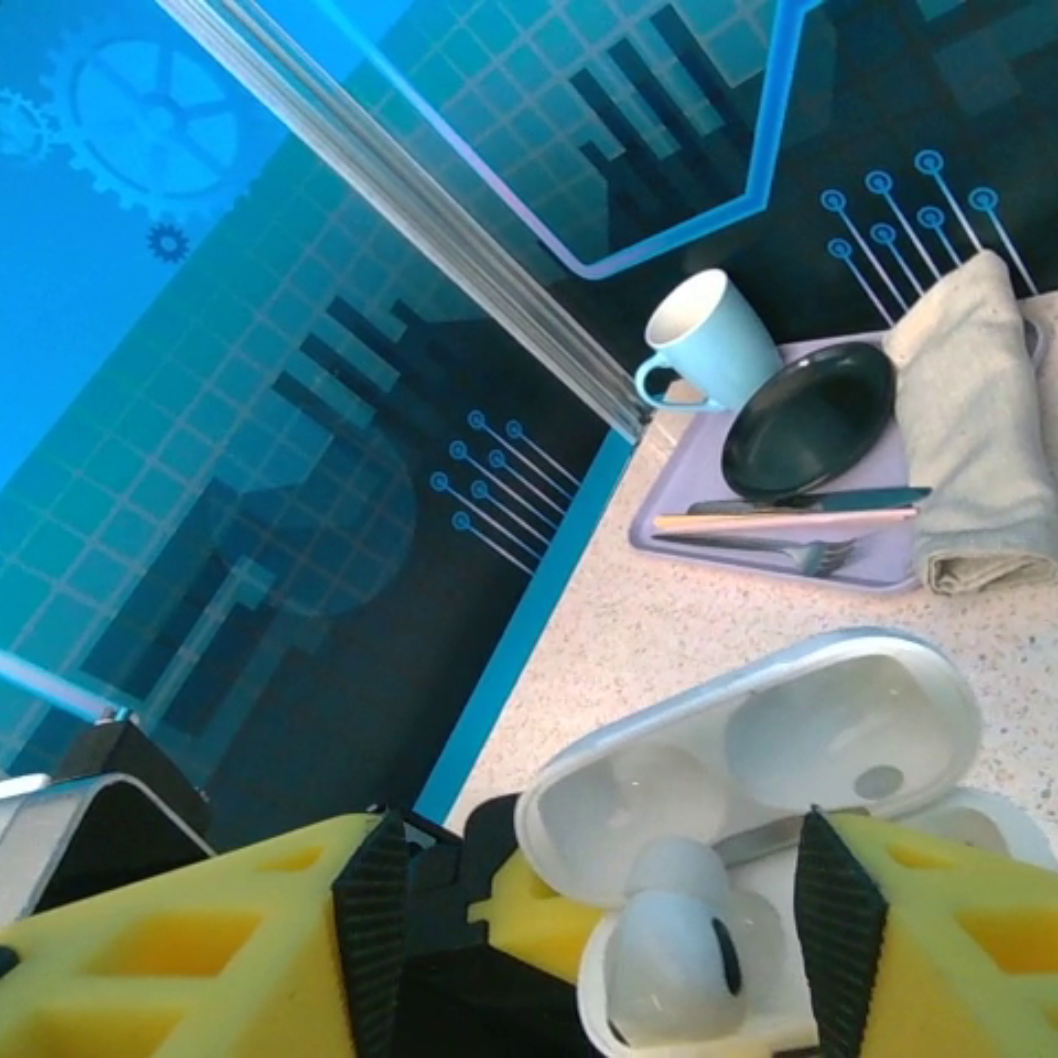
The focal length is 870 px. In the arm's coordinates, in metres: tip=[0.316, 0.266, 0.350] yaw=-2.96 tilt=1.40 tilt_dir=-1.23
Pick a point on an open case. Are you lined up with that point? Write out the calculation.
Open case: at (807, 728)
Going straight down, the gripper lands at: (682, 905)
Error right in the picture ~ 0.020 m
Error up in the picture ~ 0.016 m
Picture right, in the arm's axes = (cos(yaw), sin(yaw)) = (cos(-2.96), sin(-2.96)) = (-0.984, -0.181)
Picture up, in the arm's axes = (-sin(yaw), cos(yaw)) = (0.181, -0.984)
Move = error right * picture right + error up * picture up = 0.020 * (-0.984, -0.181) + 0.016 * (0.181, -0.984) = (-0.017, -0.019) m
Target = tip + move = (0.316, 0.266) + (-0.017, -0.019) = (0.299, 0.247) m
Distance to move = sqrt((-0.017)**2 + (-0.019)**2) = 0.025 m
Lined up (within 0.02 m)? 0.025 >= 0.02, so no
